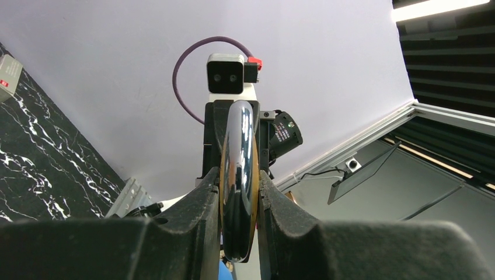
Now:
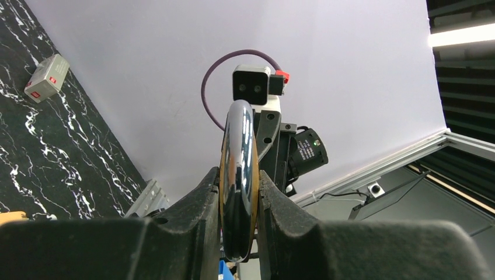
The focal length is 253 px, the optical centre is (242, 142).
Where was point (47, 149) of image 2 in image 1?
[8, 158]
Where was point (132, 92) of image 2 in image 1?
[98, 90]
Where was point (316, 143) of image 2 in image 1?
[290, 124]
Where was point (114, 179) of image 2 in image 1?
[88, 182]
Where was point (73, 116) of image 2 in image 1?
[34, 121]
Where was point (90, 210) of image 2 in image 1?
[65, 217]
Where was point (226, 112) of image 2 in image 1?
[199, 102]
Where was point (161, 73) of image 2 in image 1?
[127, 67]
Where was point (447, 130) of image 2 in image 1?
[415, 101]
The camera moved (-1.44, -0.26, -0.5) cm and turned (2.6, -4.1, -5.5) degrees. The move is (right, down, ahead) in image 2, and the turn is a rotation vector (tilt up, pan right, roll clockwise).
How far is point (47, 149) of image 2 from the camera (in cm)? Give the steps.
In image 1: (8, 158)
Lens distortion: small
Corrected for the turn = (8, 158) rotated by (-2.6, 4.1, 5.5) degrees = (38, 148)
Shift in x = 38 − 47 = -9 px, too small to triangulate
Depth ≈ 48.9 cm
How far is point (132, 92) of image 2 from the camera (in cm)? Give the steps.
In image 1: (98, 90)
Lens distortion: small
Corrected for the turn = (98, 90) rotated by (-2.6, 4.1, 5.5) degrees = (127, 91)
Shift in x = 127 − 132 = -5 px, too small to triangulate
Depth ≈ 73.6 cm
